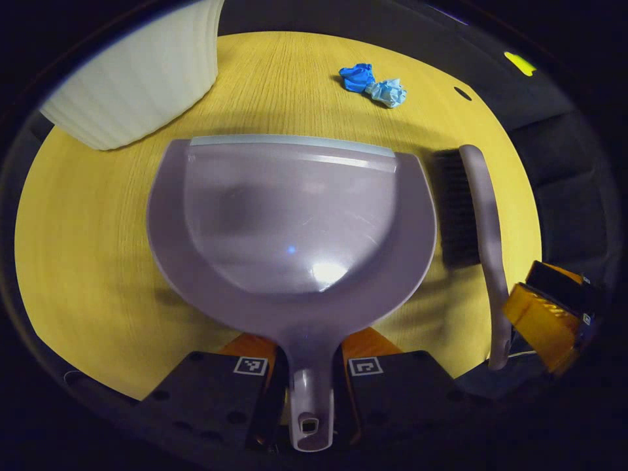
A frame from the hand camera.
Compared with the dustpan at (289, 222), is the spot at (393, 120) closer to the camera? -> no
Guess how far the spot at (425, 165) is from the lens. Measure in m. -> 0.221 metres
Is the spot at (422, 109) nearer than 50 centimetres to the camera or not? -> yes
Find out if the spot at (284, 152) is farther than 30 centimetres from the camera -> no
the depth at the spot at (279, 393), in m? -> 0.067 metres
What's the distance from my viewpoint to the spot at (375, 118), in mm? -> 213 millimetres
